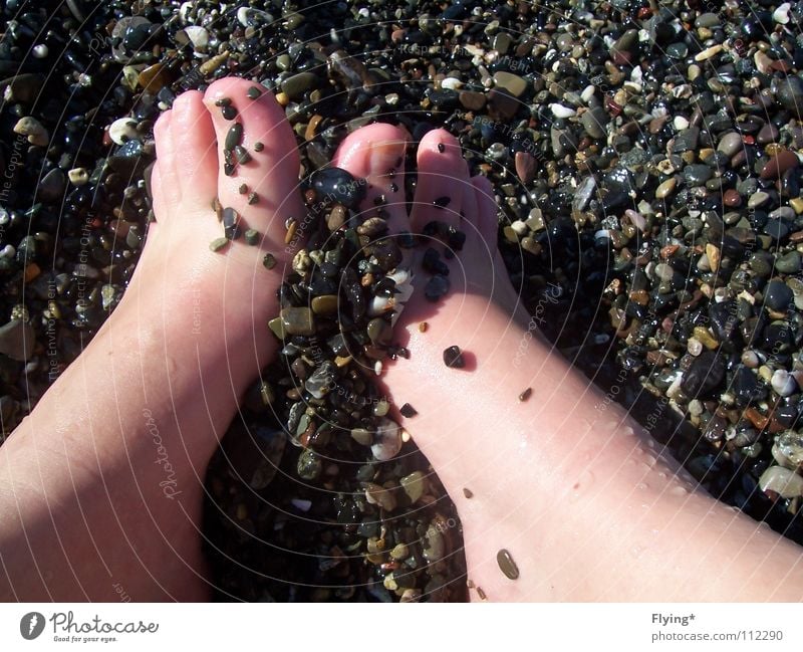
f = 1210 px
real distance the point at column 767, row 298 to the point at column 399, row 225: 12.1 centimetres
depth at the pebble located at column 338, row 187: 39.0 centimetres
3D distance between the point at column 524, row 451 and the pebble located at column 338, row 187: 10.3 centimetres
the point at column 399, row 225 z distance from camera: 39.8 centimetres
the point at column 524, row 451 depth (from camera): 38.2 centimetres
